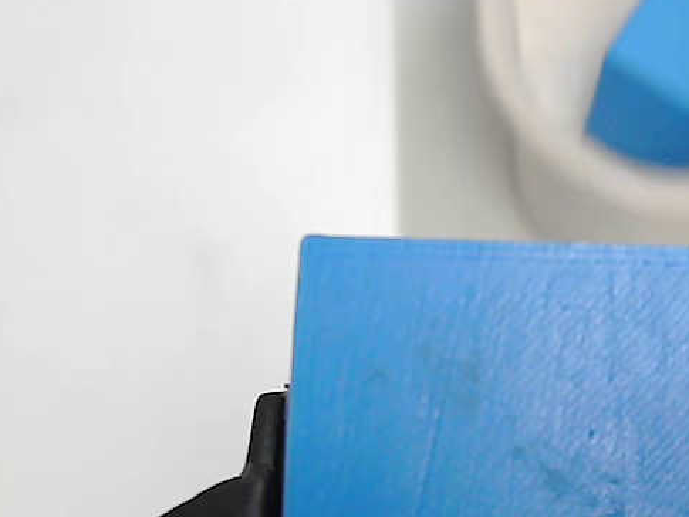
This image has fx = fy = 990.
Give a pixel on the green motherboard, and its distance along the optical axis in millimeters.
not in the image
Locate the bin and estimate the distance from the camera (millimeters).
<506, 85>, 295 mm
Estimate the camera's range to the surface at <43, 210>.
roughly 345 mm
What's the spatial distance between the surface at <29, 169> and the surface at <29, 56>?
roughly 56 mm
